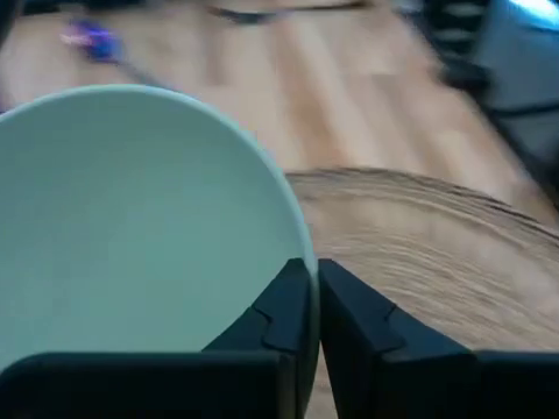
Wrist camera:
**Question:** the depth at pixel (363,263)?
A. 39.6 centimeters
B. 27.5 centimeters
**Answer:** B.

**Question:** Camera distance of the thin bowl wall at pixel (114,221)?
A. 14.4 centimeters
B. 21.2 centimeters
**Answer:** A.

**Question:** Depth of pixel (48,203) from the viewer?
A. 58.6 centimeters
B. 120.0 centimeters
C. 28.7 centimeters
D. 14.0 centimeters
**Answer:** D.

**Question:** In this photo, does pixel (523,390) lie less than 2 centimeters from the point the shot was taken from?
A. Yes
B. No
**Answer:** B.

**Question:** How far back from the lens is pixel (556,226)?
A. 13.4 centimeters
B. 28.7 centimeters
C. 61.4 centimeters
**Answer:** B.

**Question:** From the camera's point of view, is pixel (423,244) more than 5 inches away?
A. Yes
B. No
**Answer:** A.

